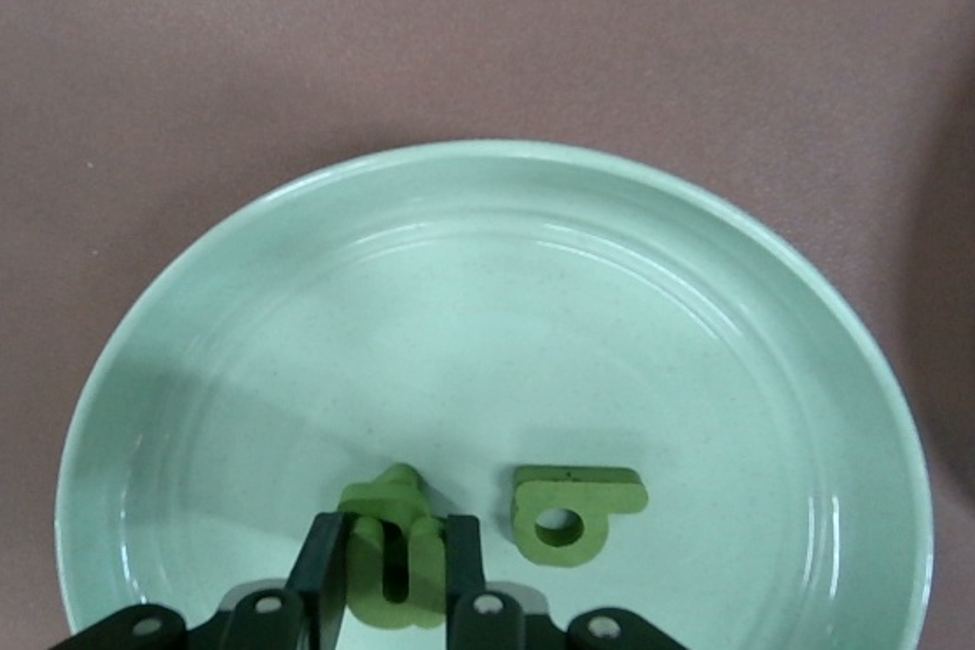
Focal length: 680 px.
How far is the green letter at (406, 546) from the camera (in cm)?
15.0
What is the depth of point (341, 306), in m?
0.161
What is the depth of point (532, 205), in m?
0.149
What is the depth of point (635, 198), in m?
0.138
